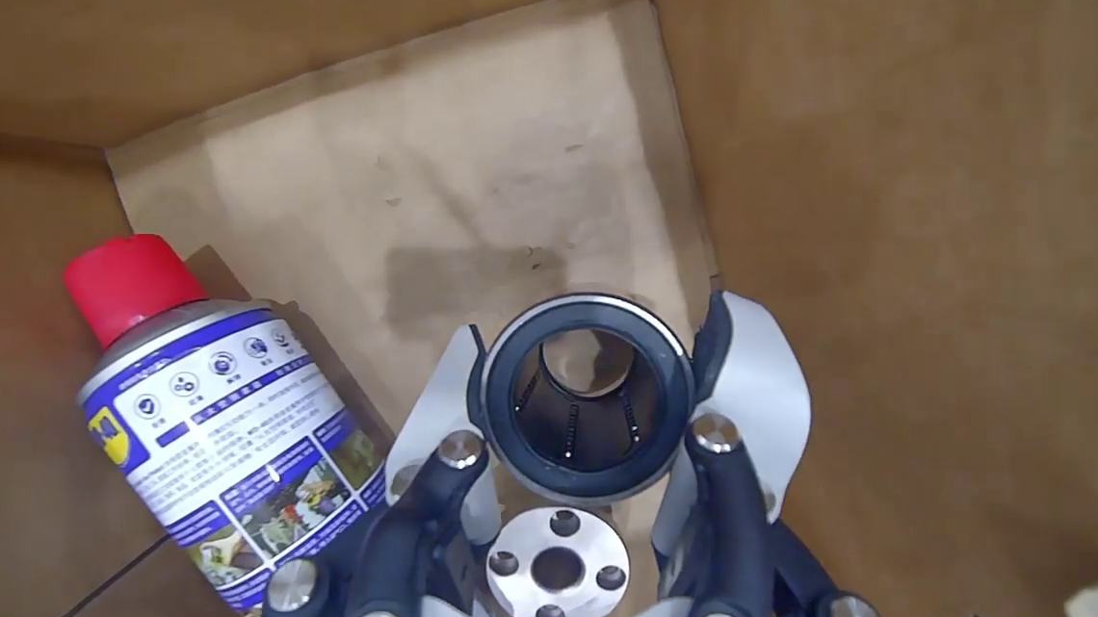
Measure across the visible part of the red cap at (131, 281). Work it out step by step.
True size ≈ 3.2 cm
Opposite edges: (78, 308), (179, 258)
Size in pixels = √((179 - 78)² + (308 - 258)²) = 113 px
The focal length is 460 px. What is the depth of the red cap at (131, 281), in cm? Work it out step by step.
Distance = focal length · true size / size in pixels = 460 · 3.2 / 113 = 13.0 cm
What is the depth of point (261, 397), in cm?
13.4
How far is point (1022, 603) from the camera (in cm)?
7.3
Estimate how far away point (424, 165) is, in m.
0.169
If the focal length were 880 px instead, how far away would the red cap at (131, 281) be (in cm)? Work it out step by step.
Distance = focal length · true size / size in pixels = 880 · 3.2 / 113 = 24.9 cm
